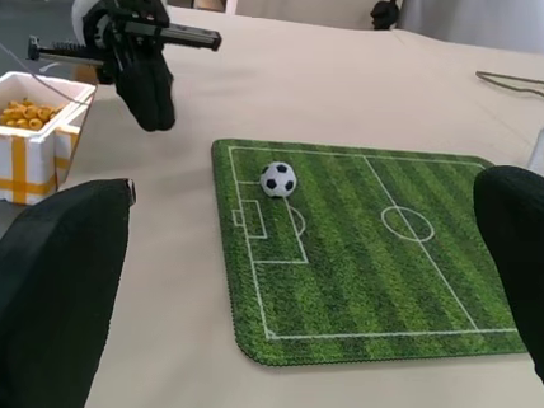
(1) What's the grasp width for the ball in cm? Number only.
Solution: 2.2
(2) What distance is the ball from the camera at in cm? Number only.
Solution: 30.6
